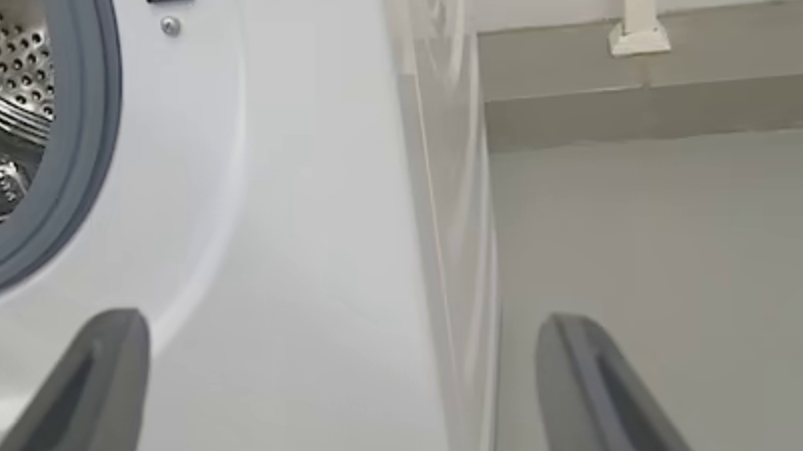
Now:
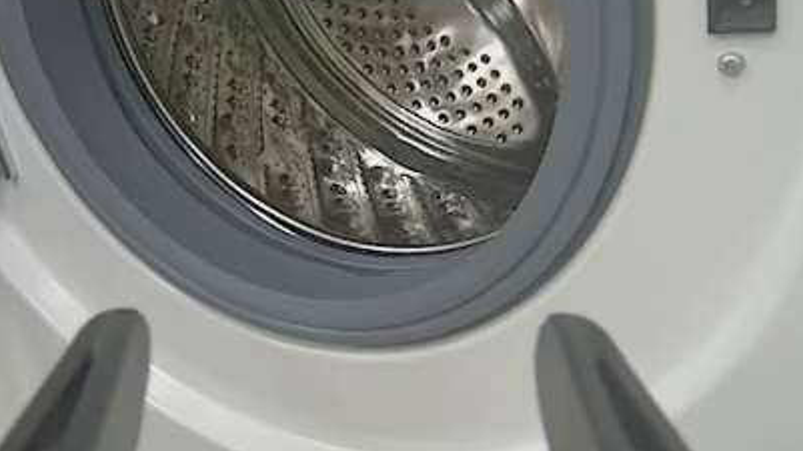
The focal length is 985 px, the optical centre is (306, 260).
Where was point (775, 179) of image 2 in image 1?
[223, 114]
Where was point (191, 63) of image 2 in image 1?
out of view
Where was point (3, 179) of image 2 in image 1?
out of view
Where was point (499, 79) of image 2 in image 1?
hidden
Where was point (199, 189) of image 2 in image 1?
out of view
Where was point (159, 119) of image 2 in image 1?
out of view
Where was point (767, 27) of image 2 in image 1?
out of view
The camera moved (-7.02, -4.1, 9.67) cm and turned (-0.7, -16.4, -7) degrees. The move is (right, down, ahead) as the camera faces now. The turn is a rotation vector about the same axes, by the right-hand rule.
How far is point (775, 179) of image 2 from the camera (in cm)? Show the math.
In image 1: (223, 114)
Lens distortion: small
Without the rotation = (223, 114) rotated by (0.7, 16.4, 7) degrees = (527, 107)
Disparity in x = 527 - 775 = -248 px
Pixels from centre = 527 - 306 = 221 px
Depth = (focal length * move right - pixels from centre * move ahead) / disparity = (985 * (-7.02) - 221 * 9.67) / (-248) = (-6914.7 - 2137.07) / (-248) = -9051.77 / (-248) = 36.5 cm
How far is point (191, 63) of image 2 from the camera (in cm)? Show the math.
In image 1: out of view, so can't triangulate
Depth by eye ~ 78.0 cm
